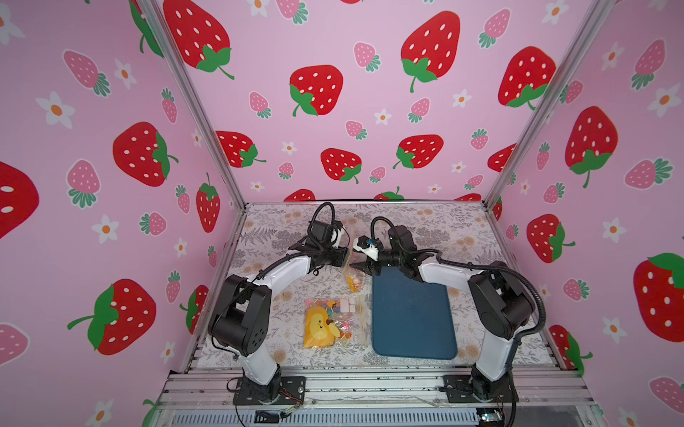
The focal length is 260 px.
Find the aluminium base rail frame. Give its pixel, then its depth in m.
(428, 391), 0.765 m
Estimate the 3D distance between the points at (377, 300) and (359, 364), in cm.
21.8
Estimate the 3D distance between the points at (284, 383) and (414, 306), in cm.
47.8
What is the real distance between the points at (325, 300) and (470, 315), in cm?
50.9
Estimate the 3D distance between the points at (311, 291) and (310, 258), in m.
0.346
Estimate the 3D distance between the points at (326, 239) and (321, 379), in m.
0.427
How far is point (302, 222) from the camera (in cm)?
117.7
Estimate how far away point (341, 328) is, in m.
0.857
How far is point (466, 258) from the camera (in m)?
1.056
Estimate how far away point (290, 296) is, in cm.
94.6
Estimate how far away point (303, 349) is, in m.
0.831
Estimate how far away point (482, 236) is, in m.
1.126
